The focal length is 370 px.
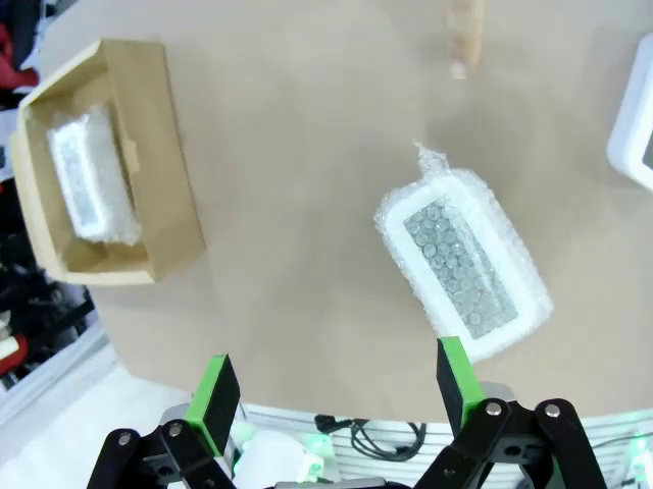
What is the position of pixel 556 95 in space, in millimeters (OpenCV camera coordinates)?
(186, -127, 245)

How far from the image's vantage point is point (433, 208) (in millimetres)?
262

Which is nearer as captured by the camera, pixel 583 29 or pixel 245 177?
pixel 583 29

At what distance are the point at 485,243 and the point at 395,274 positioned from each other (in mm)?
109

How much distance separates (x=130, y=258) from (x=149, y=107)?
194 mm

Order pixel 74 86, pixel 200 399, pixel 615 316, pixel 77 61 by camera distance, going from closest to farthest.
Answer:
pixel 200 399
pixel 77 61
pixel 615 316
pixel 74 86

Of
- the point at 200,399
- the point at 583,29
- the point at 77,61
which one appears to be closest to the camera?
the point at 200,399

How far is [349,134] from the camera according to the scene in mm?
312

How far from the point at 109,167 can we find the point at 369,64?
306mm

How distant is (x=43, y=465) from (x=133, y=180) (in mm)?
1432

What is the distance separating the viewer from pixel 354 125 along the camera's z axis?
1.010 ft

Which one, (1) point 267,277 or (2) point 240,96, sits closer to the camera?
(2) point 240,96

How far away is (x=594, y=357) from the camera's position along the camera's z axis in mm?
309

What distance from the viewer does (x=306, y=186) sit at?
0.342 m

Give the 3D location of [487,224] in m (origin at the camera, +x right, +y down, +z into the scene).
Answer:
(0.114, -0.019, 0.251)

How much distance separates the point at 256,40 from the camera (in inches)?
11.88

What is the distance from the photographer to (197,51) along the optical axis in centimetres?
32.1

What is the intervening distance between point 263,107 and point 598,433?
73.1 cm

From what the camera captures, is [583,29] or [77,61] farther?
[77,61]

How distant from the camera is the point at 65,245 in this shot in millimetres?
388

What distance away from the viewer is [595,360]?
31.0cm

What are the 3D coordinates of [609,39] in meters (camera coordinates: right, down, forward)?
(0.236, -0.178, 0.208)

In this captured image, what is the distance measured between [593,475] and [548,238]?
0.271m
